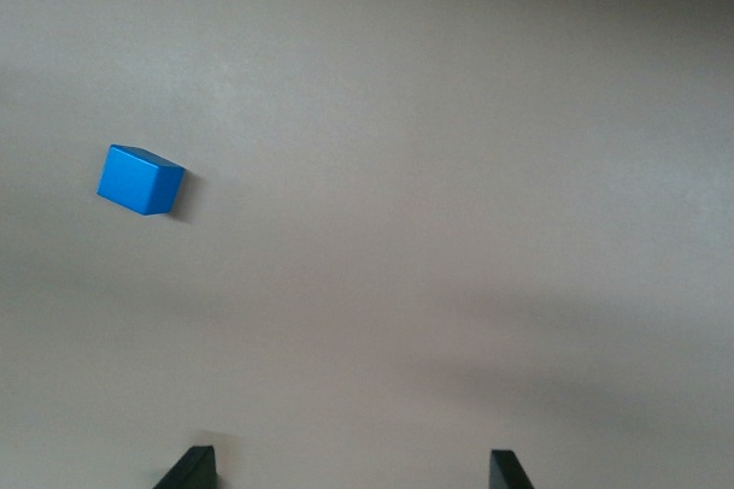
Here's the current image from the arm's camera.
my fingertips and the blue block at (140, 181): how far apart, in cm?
37.9 centimetres
